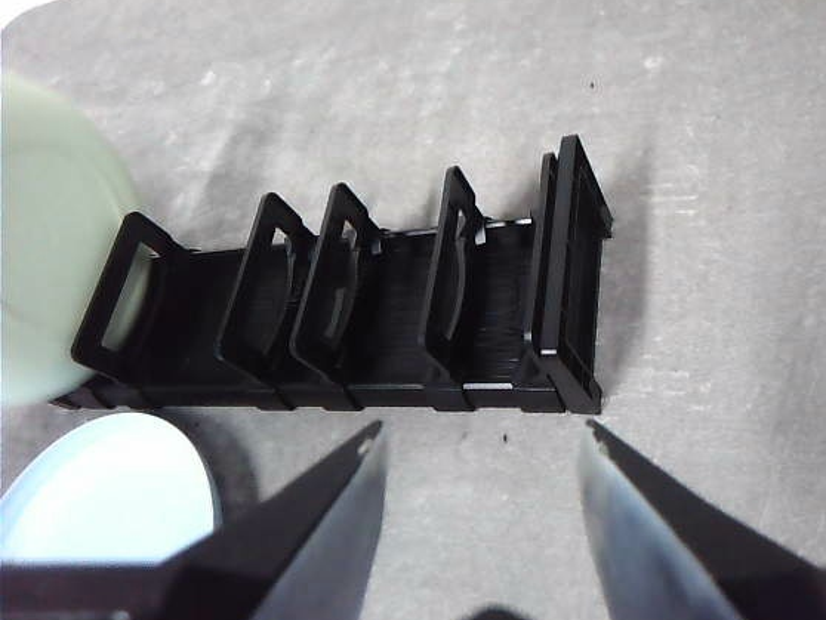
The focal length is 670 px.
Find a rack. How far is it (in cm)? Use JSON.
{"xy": [465, 314], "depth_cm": 37.7}
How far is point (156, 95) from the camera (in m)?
0.634
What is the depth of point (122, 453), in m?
0.451
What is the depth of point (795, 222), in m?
0.344
